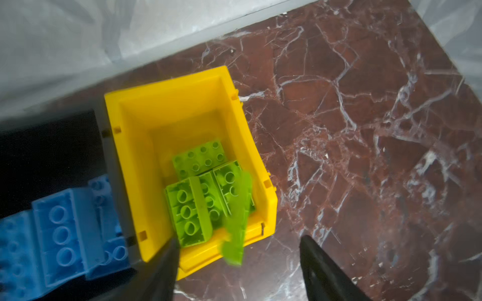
Considering only the vertical axis of the image, is the yellow container at column 166, row 116 down or up from the lime green lego at column 189, row 213?
[A] down [B] up

[B]

With fingers that open to 9 cm, is the lime green lego at column 189, row 213 narrow enough for the gripper to close around it?
[A] No [B] Yes

[B]

